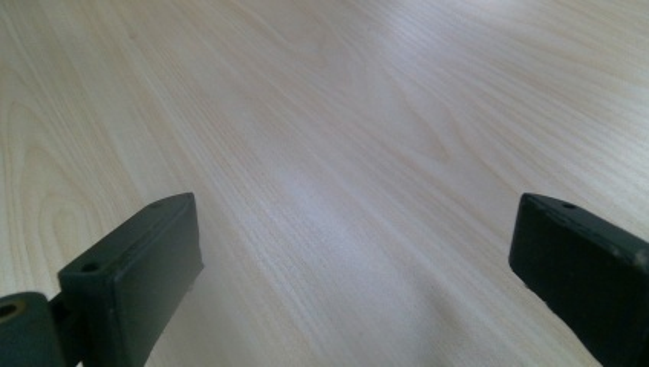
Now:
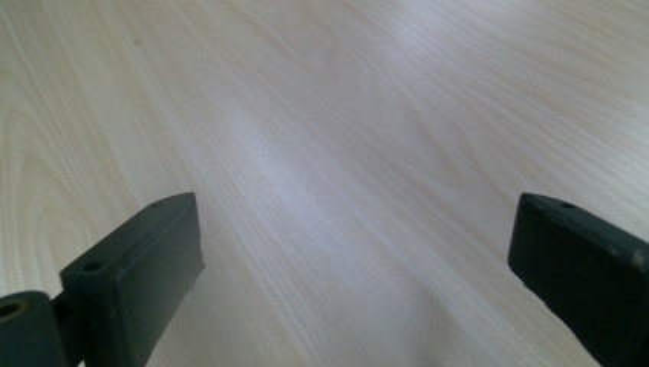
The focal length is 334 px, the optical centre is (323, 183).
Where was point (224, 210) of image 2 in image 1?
[219, 189]
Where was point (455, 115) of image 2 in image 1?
[441, 95]
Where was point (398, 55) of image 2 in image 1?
[386, 41]
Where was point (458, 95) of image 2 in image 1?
[444, 76]
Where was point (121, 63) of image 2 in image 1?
[118, 56]
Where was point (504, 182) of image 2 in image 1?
[489, 156]
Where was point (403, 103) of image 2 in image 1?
[391, 85]
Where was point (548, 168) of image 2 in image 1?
[532, 142]
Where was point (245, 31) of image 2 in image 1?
[237, 23]
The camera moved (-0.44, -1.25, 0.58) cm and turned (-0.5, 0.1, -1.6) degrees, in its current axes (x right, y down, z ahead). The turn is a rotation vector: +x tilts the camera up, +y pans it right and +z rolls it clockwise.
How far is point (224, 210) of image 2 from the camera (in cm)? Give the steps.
In image 1: (219, 189)
Lens distortion: small
Without the rotation = (219, 189) rotated by (0.5, -0.1, 1.6) degrees = (218, 183)
Parallax in y = 183 - 210 = -27 px
Pixels from centre = 183 - 183 = 0 px
Depth = (focal length * move down - pixels from centre * move ahead) / parallax = (334 * (-1.25) - 0 * 0.58) / (-27) = (-417.5 - 0) / (-27) = -417.5 / (-27) = 15.5 cm
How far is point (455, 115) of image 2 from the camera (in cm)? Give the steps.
In image 1: (441, 95)
Lens distortion: small
Without the rotation = (441, 95) rotated by (0.5, -0.1, 1.6) degrees = (443, 95)
Parallax in y = 95 - 115 = -20 px
Pixels from centre = 95 - 183 = -88 px
Depth = (focal length * move down - pixels from centre * move ahead) / parallax = (334 * (-1.25) - (-88) * 0.58) / (-20) = (-417.5 - (-51.04)) / (-20) = -366.46 / (-20) = 18.3 cm
